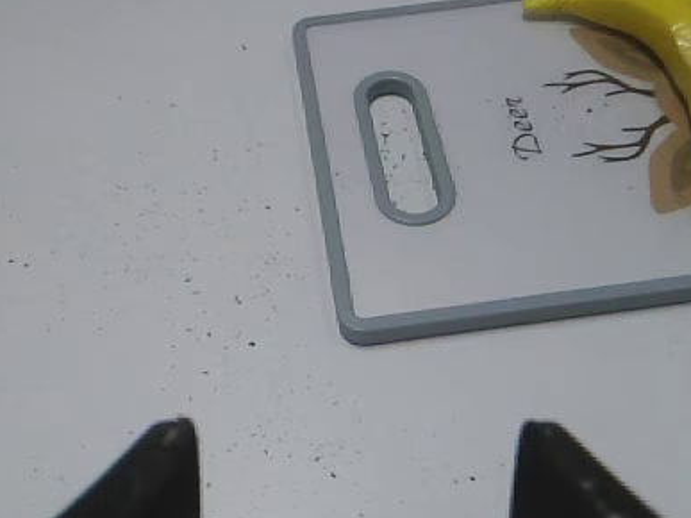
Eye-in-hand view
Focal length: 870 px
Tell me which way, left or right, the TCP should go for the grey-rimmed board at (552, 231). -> right
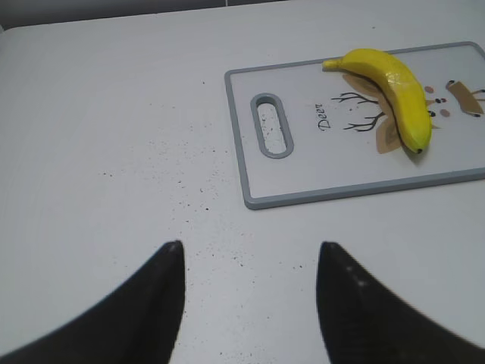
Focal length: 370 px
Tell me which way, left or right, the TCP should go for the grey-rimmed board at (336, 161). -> right
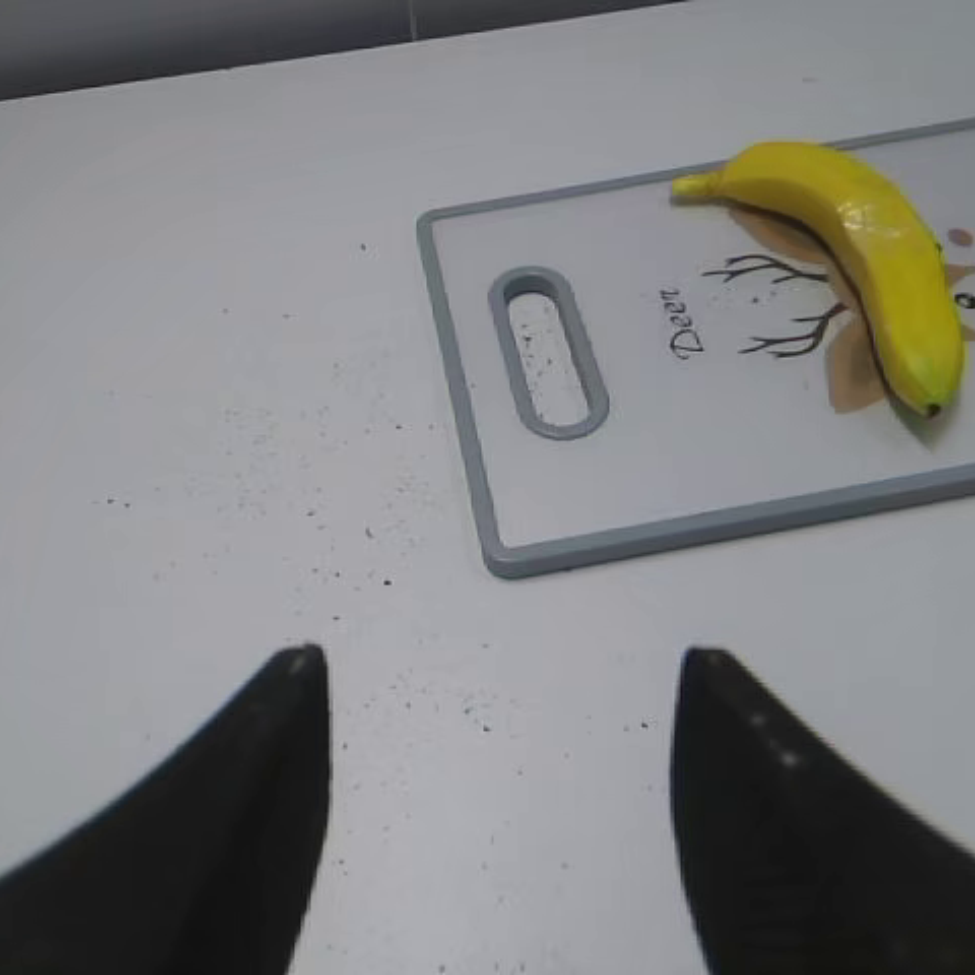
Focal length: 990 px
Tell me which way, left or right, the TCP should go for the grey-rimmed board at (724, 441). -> right
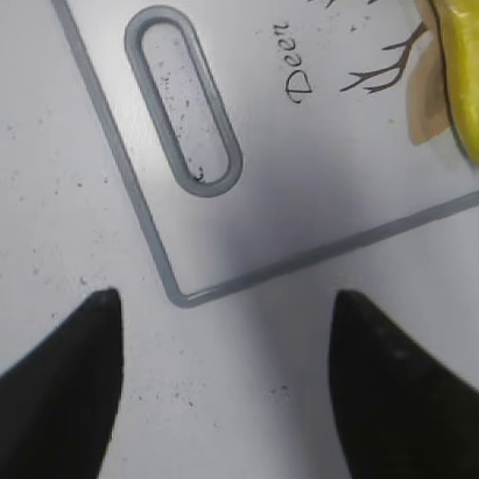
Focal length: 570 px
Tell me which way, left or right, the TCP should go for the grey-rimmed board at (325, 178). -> right
